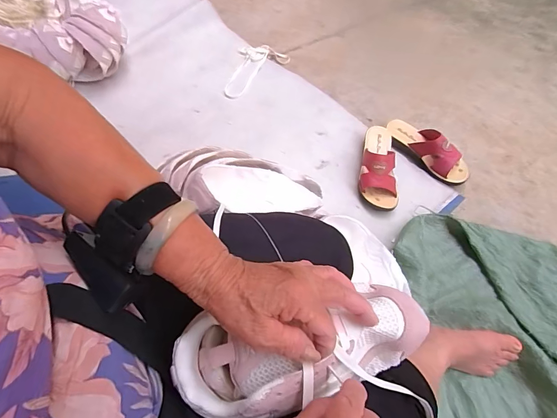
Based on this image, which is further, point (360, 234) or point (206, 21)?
point (206, 21)

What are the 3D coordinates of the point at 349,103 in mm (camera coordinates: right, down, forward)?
(202, -300, 1002)

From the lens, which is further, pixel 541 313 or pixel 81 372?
pixel 541 313

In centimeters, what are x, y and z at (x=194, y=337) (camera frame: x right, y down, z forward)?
(-7.6, 11.6, 31.9)

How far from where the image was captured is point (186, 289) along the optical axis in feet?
0.851

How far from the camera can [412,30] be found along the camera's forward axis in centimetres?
116.8

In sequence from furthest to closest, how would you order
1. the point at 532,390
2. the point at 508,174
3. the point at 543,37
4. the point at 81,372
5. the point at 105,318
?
the point at 543,37
the point at 508,174
the point at 532,390
the point at 105,318
the point at 81,372

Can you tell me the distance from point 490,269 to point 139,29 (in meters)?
1.246

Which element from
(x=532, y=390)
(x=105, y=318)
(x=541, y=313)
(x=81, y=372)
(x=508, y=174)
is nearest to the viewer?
(x=81, y=372)

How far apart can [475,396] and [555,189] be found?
0.529 m

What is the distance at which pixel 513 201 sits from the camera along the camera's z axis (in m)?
0.825

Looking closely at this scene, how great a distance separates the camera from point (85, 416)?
0.236 metres

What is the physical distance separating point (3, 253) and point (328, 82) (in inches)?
38.50

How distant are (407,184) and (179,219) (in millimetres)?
698

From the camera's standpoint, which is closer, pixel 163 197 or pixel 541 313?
pixel 163 197

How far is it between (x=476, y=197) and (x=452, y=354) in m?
0.409

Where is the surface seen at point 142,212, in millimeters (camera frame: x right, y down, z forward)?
(-98, 2, 255)

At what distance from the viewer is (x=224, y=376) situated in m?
0.320

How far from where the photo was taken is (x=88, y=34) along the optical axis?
943 mm

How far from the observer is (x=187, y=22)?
3.871ft

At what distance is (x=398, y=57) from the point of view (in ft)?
3.648

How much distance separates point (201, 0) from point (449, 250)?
110.9 centimetres

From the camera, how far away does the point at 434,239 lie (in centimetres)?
77.9
